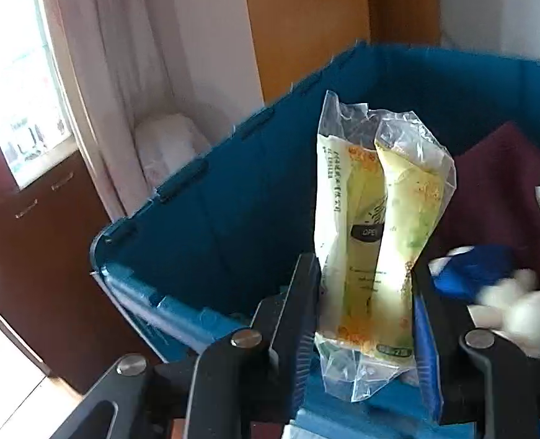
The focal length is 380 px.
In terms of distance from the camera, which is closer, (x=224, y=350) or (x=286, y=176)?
(x=224, y=350)

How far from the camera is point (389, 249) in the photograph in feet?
0.345

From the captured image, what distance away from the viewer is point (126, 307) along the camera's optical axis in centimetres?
28.9

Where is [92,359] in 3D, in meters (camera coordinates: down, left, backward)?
(0.594, 0.775, -1.417)

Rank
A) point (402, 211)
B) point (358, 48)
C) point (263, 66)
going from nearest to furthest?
point (402, 211), point (358, 48), point (263, 66)

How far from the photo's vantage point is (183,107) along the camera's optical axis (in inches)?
55.40

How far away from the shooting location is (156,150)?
1193 millimetres

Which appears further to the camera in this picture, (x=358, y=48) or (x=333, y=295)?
(x=358, y=48)

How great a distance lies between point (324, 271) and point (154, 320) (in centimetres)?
18.6

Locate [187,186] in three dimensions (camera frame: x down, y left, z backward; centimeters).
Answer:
(-2.8, 7.7, -34.7)

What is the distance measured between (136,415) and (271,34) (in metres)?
0.852

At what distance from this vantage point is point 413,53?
0.568 meters

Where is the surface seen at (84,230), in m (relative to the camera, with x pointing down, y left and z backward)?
(0.058, 0.677, -1.270)

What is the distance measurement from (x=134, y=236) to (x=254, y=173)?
160mm

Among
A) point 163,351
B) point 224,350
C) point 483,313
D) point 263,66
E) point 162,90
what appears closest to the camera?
point 224,350

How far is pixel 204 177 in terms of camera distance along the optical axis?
36.0 centimetres

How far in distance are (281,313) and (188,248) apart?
27.2 cm

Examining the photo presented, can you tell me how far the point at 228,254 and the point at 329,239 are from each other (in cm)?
28.9

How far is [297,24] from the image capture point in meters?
0.733

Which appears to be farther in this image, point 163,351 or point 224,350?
point 163,351

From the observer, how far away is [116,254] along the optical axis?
294 mm

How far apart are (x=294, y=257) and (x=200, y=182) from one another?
19.2 cm

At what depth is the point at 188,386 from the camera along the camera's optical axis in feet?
0.258
